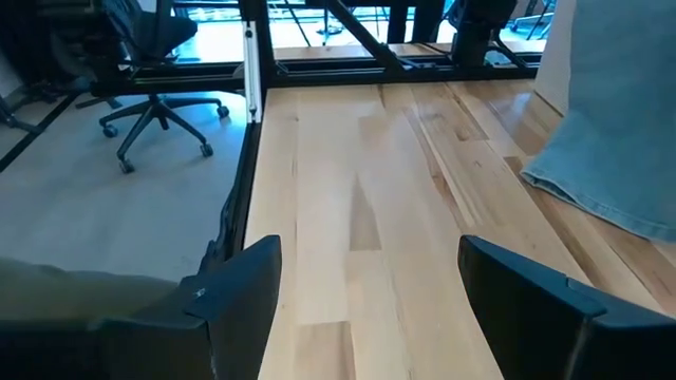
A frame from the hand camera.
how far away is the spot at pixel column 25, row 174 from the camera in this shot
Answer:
1834 mm
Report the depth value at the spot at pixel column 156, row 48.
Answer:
1566 mm
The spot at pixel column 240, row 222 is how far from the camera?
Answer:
362 mm
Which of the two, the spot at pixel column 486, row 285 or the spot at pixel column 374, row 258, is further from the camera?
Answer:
the spot at pixel column 374, row 258
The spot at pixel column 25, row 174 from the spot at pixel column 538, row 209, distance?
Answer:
2423 mm
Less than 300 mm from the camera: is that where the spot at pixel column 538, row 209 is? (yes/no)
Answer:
no
